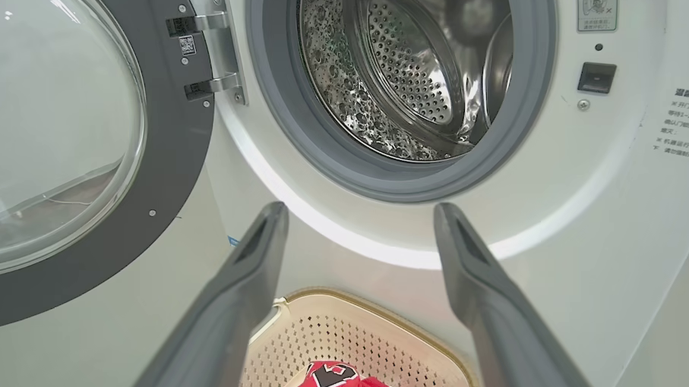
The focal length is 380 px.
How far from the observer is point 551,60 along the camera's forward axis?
272mm

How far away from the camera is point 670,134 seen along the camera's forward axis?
0.24m

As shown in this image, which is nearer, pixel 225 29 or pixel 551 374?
pixel 551 374

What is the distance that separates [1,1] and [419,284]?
0.46 meters

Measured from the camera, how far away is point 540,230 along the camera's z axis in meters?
0.32

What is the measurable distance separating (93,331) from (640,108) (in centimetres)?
79.5

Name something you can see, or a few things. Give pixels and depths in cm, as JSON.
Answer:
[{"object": "bare steel drum", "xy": [407, 36], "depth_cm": 70.4}, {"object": "door hinge", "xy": [217, 51], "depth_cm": 43.2}, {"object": "basket", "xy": [317, 331], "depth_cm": 51.8}]

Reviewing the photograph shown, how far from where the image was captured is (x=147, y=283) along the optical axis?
72.6 centimetres

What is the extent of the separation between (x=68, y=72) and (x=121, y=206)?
0.13 meters

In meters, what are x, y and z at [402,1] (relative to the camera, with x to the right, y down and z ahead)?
(0.103, -0.346, 0.682)

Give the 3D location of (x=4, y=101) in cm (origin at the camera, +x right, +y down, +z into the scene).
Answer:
(-28.6, -7.8, 30.8)

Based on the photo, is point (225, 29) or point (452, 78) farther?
point (452, 78)

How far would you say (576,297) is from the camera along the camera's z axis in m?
0.32

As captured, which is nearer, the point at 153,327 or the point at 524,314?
the point at 524,314

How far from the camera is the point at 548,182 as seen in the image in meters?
0.31

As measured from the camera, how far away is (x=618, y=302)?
12.01 inches

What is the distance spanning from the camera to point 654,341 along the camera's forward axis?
0.55 m

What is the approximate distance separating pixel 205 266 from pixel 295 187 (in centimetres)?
38.9
